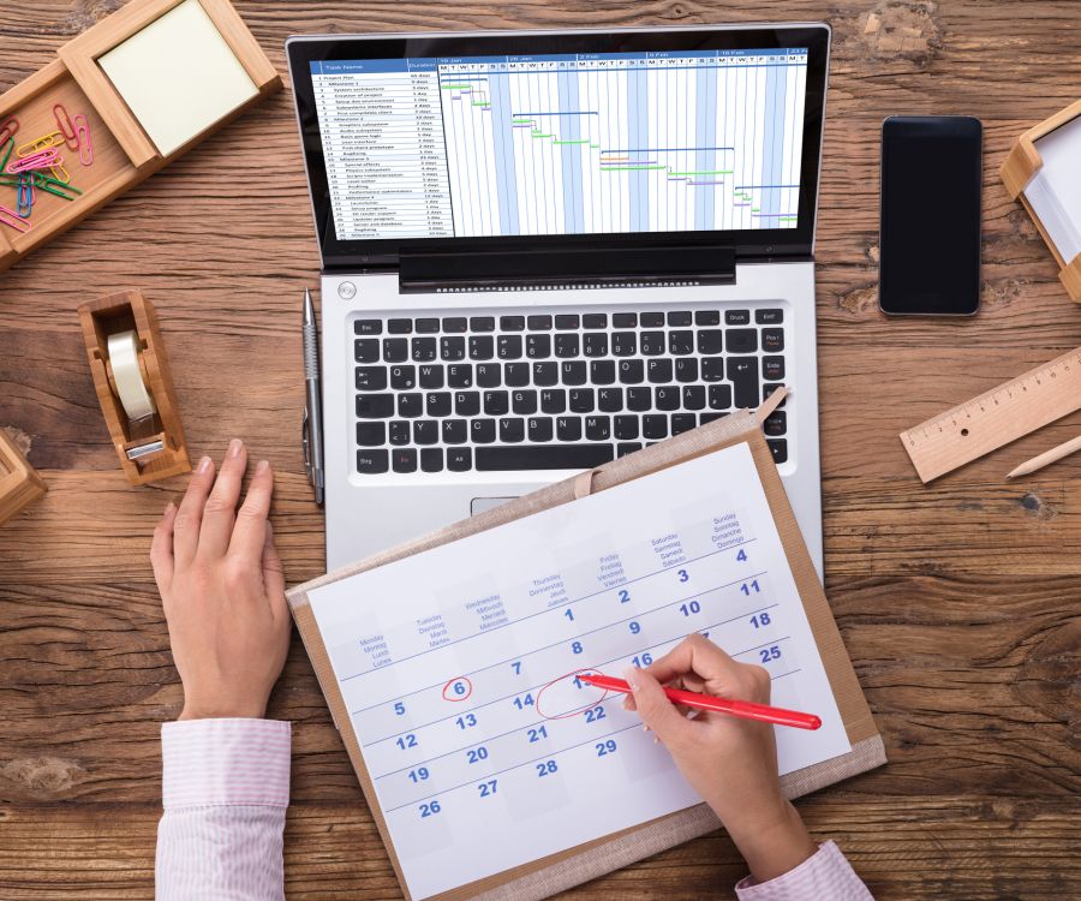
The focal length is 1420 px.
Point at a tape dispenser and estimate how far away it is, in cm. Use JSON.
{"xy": [135, 387], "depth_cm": 94.1}
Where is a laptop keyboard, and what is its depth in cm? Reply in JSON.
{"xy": [555, 386], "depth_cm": 96.4}
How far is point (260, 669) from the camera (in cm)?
94.4
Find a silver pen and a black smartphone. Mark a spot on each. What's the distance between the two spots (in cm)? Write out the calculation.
Silver pen: at (311, 399), depth ~ 96.0 cm
Black smartphone: at (931, 216), depth ~ 97.4 cm
Gap in the image plane ~ 44.0 cm
Depth gap = 97.4 - 96.0 = 1.4 cm
Distance = sqrt(gap in the image plane**2 + depth gap**2) = sqrt(44.0**2 + 1.4**2) = 44.0 cm
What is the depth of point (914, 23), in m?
0.981
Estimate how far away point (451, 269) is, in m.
0.963
